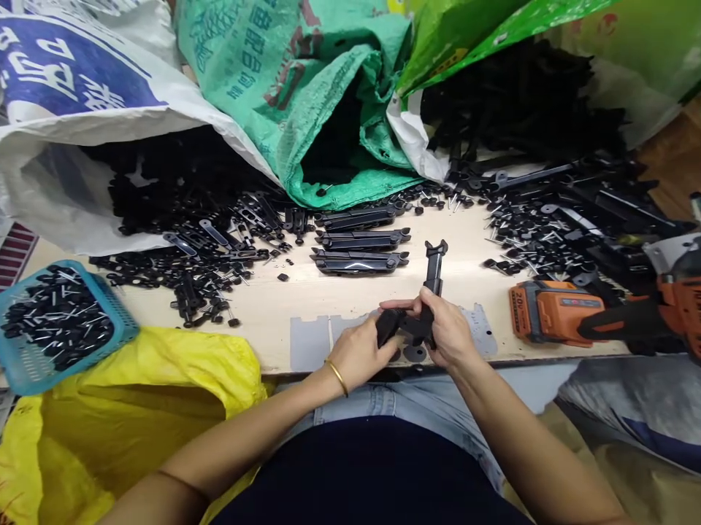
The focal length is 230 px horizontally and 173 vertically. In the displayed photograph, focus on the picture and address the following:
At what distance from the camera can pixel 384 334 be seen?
27.2 cm

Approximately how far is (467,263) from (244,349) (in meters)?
0.419

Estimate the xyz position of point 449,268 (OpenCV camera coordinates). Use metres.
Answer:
(0.175, 0.015, 0.404)

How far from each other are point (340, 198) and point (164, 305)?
42.2cm

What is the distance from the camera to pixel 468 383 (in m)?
0.237

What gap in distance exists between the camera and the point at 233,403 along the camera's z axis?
0.316 m

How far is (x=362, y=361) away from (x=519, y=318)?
0.254 meters

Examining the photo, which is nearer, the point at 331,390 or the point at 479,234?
the point at 331,390

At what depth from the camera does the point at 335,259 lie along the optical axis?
399 millimetres

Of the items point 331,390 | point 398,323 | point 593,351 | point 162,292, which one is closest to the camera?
point 331,390

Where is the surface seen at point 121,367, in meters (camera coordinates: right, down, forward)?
(-0.385, 0.234, 0.374)

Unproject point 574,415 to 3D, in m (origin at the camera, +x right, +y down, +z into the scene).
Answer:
(0.684, 0.615, 0.700)

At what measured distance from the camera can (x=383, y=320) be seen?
27.3 centimetres

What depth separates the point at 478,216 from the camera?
16.93 inches

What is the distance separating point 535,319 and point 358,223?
325 millimetres

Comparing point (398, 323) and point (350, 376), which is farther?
point (398, 323)

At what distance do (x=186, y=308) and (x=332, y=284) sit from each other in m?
0.261

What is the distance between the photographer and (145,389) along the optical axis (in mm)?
515

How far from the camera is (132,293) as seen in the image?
0.435m

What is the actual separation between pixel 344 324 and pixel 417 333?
0.147 m

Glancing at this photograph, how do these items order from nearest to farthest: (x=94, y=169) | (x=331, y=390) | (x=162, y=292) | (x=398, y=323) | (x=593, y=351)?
(x=331, y=390), (x=398, y=323), (x=593, y=351), (x=162, y=292), (x=94, y=169)

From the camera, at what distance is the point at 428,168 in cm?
42.5

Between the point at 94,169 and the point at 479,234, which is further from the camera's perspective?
the point at 94,169
